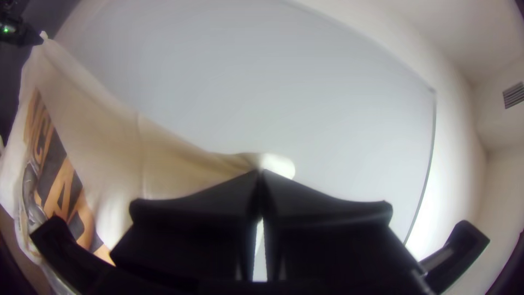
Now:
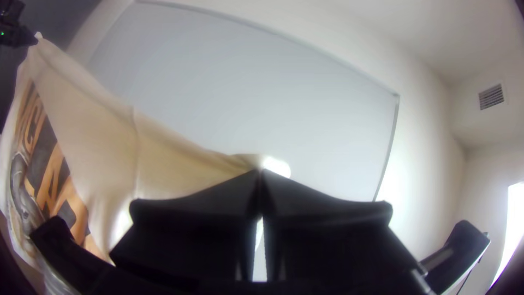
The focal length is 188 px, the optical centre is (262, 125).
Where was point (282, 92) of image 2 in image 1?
[326, 78]
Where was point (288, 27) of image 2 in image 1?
[321, 5]
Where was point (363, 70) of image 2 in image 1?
[403, 61]
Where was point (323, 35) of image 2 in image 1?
[360, 18]
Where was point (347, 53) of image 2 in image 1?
[385, 41]
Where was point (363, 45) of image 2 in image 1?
[398, 34]
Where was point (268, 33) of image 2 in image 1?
[301, 8]
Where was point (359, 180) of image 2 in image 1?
[407, 187]
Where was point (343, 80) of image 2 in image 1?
[387, 69]
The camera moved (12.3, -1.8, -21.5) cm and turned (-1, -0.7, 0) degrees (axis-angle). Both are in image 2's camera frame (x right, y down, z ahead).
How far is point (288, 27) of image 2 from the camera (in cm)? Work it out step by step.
Match in image 1: (321, 5)
Lens distortion: too large to triangulate
Estimated depth ≈ 82.8 cm
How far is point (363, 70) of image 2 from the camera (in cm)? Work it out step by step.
Match in image 1: (403, 61)
Lens distortion: too large to triangulate
Estimated depth ≈ 83.7 cm
